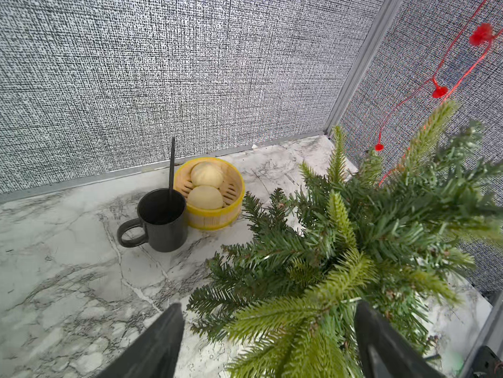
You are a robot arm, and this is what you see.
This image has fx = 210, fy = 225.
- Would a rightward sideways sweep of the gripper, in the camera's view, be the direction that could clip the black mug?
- no
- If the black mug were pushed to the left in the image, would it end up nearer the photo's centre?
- no
